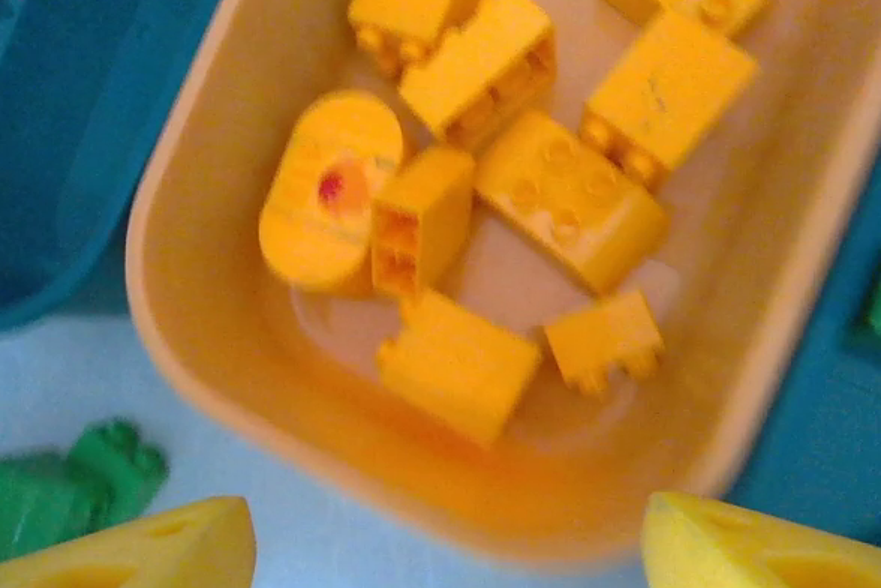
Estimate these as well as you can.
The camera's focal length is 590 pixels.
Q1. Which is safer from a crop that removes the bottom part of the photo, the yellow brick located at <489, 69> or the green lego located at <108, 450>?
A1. the yellow brick

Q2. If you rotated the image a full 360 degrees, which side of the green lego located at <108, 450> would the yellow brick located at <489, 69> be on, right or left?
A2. right

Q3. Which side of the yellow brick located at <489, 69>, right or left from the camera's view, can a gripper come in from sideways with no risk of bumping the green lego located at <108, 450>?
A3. right

